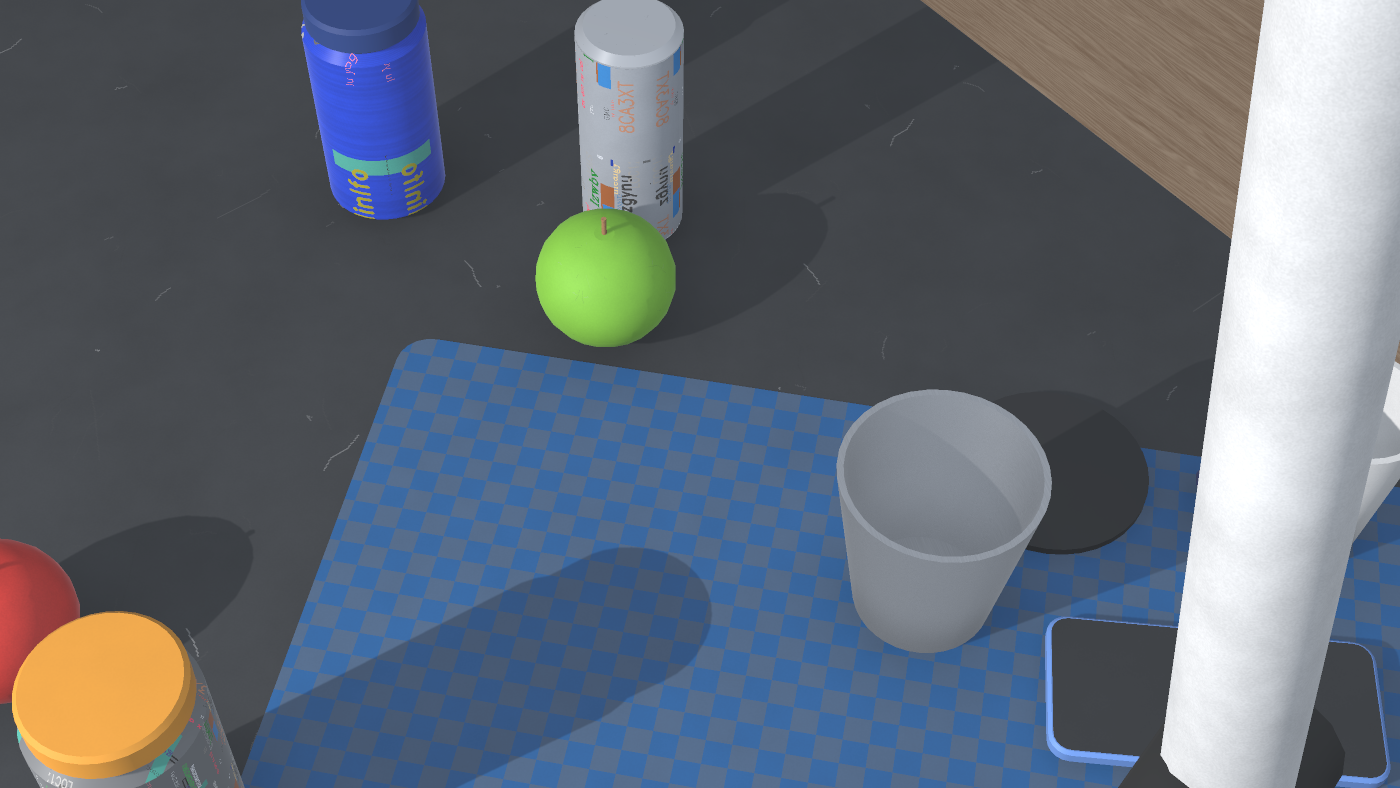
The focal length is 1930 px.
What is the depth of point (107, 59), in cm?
111.1
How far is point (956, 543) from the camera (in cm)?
90.0
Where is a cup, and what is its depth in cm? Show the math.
Location: (938, 505)
Endpoints: (932, 390), (965, 642)
Apparent span = √((965 − 932)² + (642 − 390)²) = 254 px
Real span ≈ 11.5 cm
Depth = focal length × real span ÷ apparent span = 1930 × 11.5 ÷ 254 = 87.4 cm
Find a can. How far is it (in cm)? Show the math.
Location: (631, 109)
Endpoints: (579, 119), (682, 119)
Apparent span = 682 − 579 = 103 px
Real span ≈ 5.1 cm
Depth = focal length × real span ÷ apparent span = 1930 × 5.1 ÷ 103 = 95.6 cm
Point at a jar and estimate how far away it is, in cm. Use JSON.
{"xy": [119, 709], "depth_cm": 70.0}
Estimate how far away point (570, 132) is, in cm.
107.8
